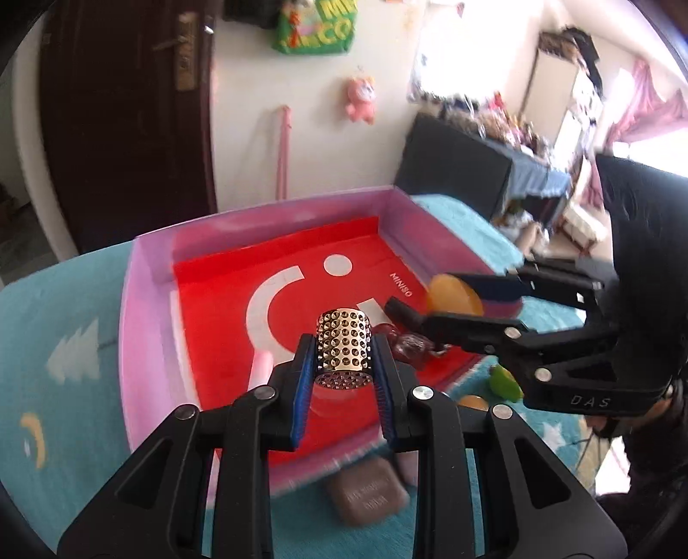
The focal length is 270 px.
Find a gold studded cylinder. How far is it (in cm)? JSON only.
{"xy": [344, 344], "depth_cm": 10.7}
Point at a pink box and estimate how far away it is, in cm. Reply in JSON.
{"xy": [142, 326], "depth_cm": 16.7}
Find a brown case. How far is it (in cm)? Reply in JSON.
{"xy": [368, 494], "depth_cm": 12.7}
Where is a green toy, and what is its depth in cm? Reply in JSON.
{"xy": [505, 380], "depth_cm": 18.9}
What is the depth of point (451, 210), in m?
0.460
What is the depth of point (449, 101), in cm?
121.1
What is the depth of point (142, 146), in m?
0.614
